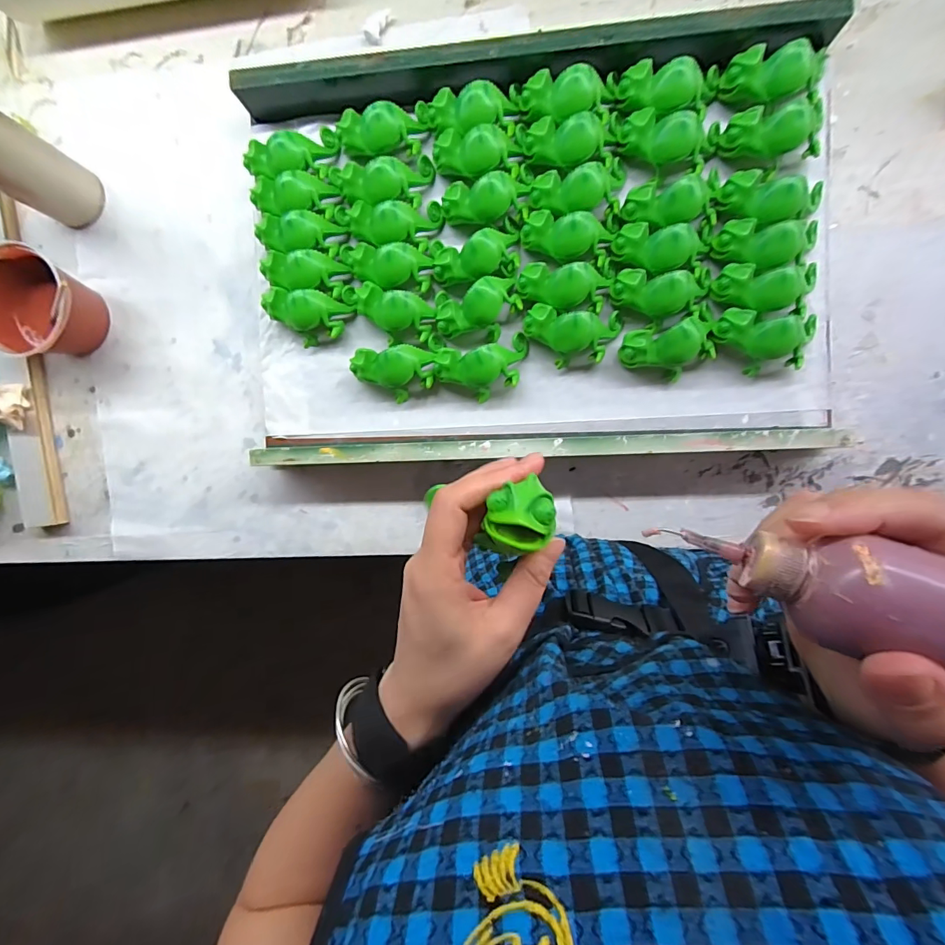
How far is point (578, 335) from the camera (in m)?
0.421
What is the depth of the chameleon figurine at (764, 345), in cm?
42.4
